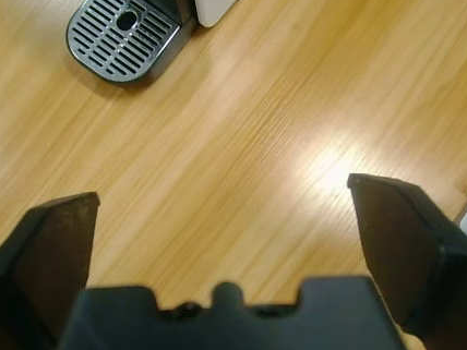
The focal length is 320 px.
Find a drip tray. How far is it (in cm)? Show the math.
Position in the image: (121, 37)
Edge pixels: (76, 12), (169, 61)
Span in pixels = sqrt((169 - 76)**2 + (61 - 12)**2) = 105 px
True span ~ 9.0 cm
Distance = focal length * true span / span in pixels = 320 * 9.0 / 105 = 27.4 cm
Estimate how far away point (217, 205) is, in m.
0.286
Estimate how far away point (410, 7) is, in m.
0.290
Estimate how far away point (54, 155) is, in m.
0.294
